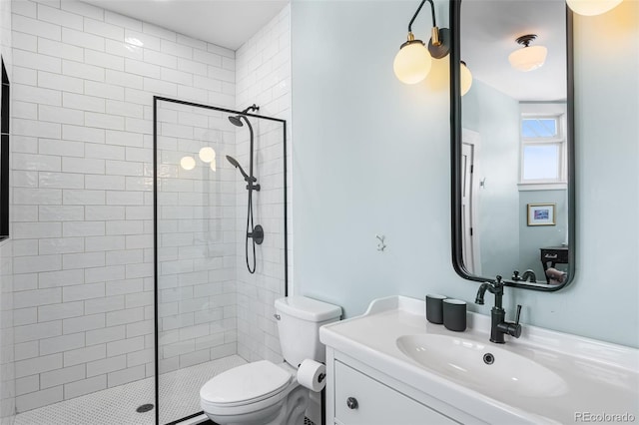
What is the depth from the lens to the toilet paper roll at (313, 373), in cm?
163.6
